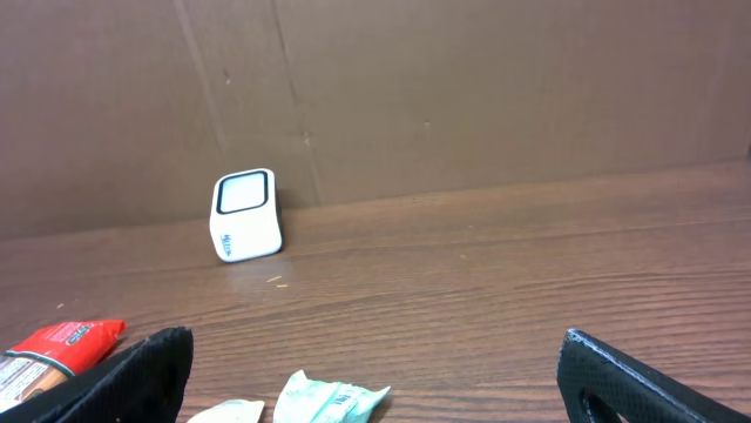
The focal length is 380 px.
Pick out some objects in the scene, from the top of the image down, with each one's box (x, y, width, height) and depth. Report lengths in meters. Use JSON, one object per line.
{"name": "white plastic object", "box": [210, 168, 73, 94], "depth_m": 0.508}
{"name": "red snack bag", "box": [0, 321, 127, 91], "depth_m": 0.347}

